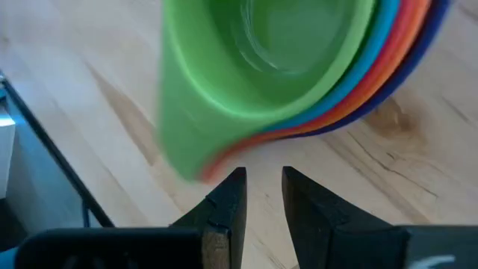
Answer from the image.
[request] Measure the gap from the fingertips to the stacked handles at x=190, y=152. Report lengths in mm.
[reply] It measures 88 mm.
